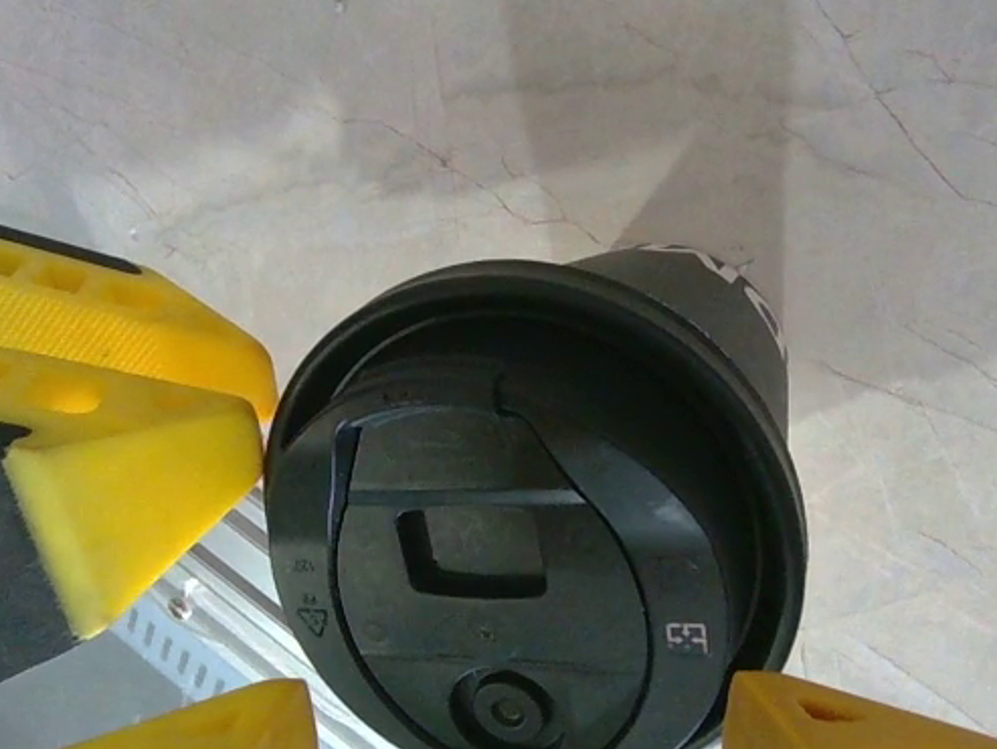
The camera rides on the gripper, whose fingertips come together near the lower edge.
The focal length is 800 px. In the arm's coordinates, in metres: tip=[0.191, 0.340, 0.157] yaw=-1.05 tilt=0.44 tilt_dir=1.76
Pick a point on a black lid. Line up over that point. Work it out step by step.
Black lid: at (516, 521)
Spot straight below the gripper: (575, 632)
Gap right in the picture: about -0.008 m
Gap up in the picture: about 0.016 m
Picture right, in the arm's axes = (cos(yaw), sin(yaw)) = (cos(-1.05), sin(-1.05)) = (0.498, -0.867)
Picture up, in the arm's axes = (-sin(yaw), cos(yaw)) = (0.867, 0.498)
Move = gap right * picture right + gap up * picture up = -0.008 * (0.498, -0.867) + 0.016 * (0.867, 0.498) = (0.010, 0.015) m
Goal = tip + move = (0.191, 0.340) + (0.010, 0.015) = (0.201, 0.355) m
Distance to move = sqrt(0.010^2 + 0.015^2) = 0.018 m
Lined up before the move (within 0.02 m)? 0.018 < 0.02, so yes
